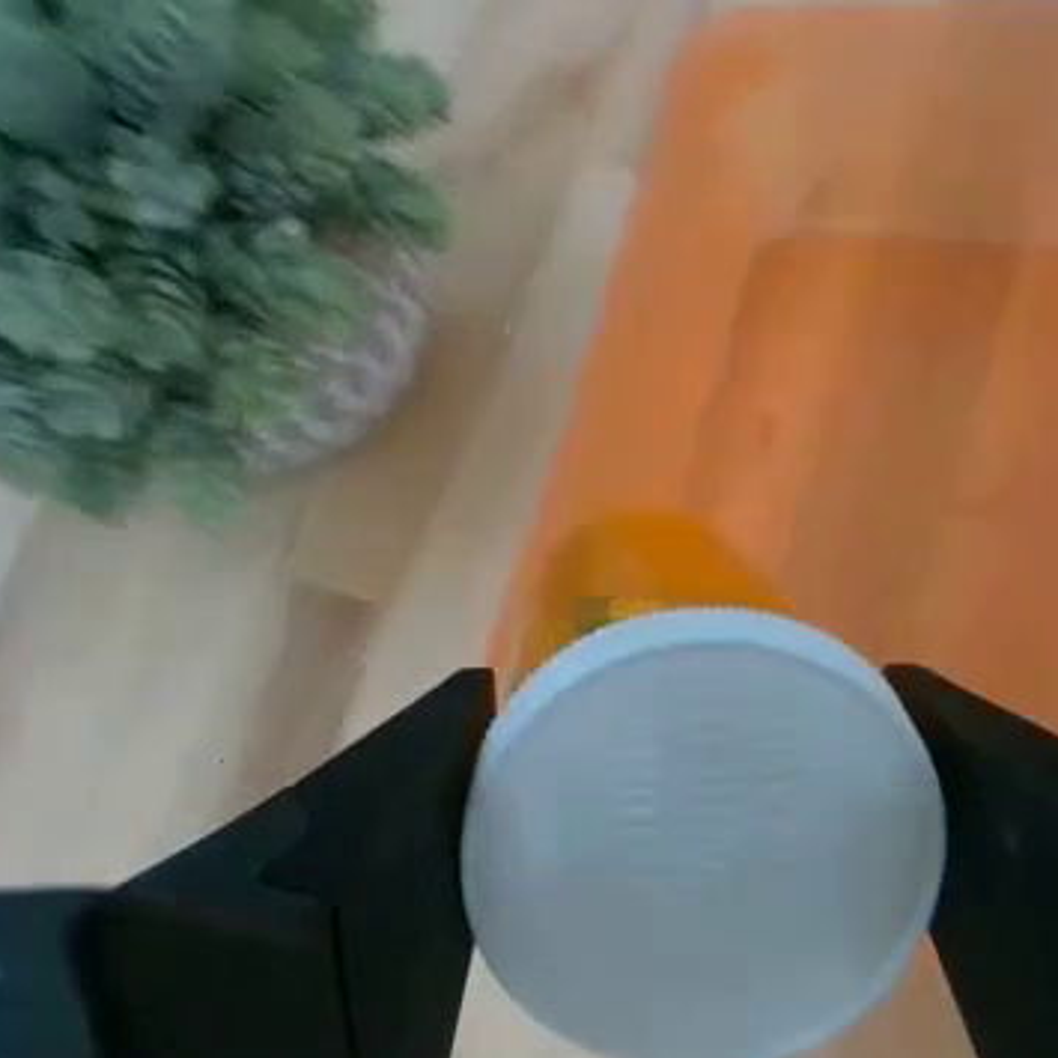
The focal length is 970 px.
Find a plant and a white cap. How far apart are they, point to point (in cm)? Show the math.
Plant: at (78, 183), depth ≈ 17.6 cm
White cap: at (701, 853), depth ≈ 8.8 cm
Difference in the image plane ≈ 14.2 cm
Depth difference = 17.6 − 8.8 = 8.8 cm
Total distance = √(difference in the image plane² + depth difference²) = √(14.2² + 8.8²) = 16.7 cm
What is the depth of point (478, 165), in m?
0.307
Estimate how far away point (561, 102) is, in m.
0.307
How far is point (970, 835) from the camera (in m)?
0.084
